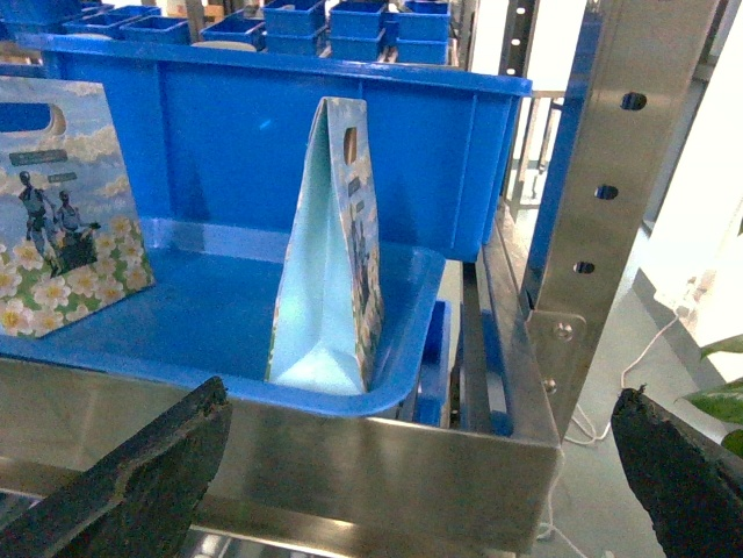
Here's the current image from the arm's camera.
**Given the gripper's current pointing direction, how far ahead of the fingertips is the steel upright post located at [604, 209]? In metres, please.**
about 0.18 meters

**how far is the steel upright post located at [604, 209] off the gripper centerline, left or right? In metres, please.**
right: 0.12 meters

